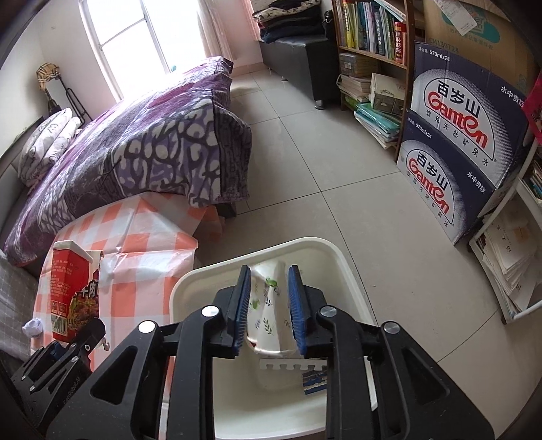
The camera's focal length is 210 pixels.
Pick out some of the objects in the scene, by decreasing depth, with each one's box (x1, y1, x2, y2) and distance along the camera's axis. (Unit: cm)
black leather bench: [260, 35, 340, 109], 75.5 cm
purple patterned bedspread: [4, 57, 251, 266], 38.9 cm

